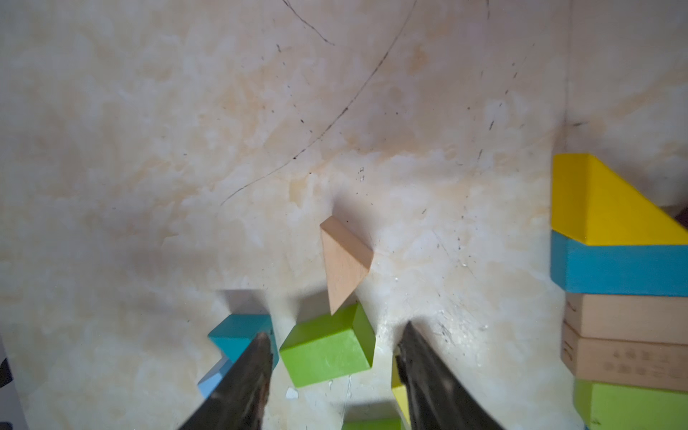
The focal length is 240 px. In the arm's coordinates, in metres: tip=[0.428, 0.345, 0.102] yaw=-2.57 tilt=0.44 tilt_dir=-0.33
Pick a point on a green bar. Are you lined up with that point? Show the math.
Green bar: at (328, 347)
Where the gripper would land: (363, 284)
Error right in the picture ≈ -0.022 m
Error up in the picture ≈ -0.044 m
Picture right, in the arm's axes = (cos(yaw), sin(yaw)) = (cos(-2.57), sin(-2.57)) = (-0.841, -0.541)
Picture up, in the arm's axes = (-sin(yaw), cos(yaw)) = (0.541, -0.841)
Move = error right × picture right + error up × picture up = -0.022 × (-0.841, -0.541) + (-0.044) × (0.541, -0.841) = (-0.005, 0.049) m
Goal = tip + move = (0.428, 0.345) + (-0.005, 0.049) = (0.423, 0.394) m
Distance to move = √((-0.005)² + 0.049²) = 0.049 m
Lined up (within 0.02 m)? 0.049 ≥ 0.02, so no
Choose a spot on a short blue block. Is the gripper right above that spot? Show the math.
Short blue block: at (235, 332)
Where the gripper would land: (363, 284)
Error right in the picture ≈ -0.101 m
Error up in the picture ≈ -0.052 m
Picture right, in the arm's axes = (cos(yaw), sin(yaw)) = (cos(-2.57), sin(-2.57)) = (-0.841, -0.541)
Picture up, in the arm's axes = (-sin(yaw), cos(yaw)) = (0.541, -0.841)
Move = error right × picture right + error up × picture up = -0.101 × (-0.841, -0.541) + (-0.052) × (0.541, -0.841) = (0.057, 0.098) m
Goal = tip + move = (0.428, 0.345) + (0.057, 0.098) = (0.485, 0.443) m
Distance to move = √(0.057² + 0.098²) = 0.113 m
Lined up (within 0.02 m)? 0.113 ≥ 0.02, so no
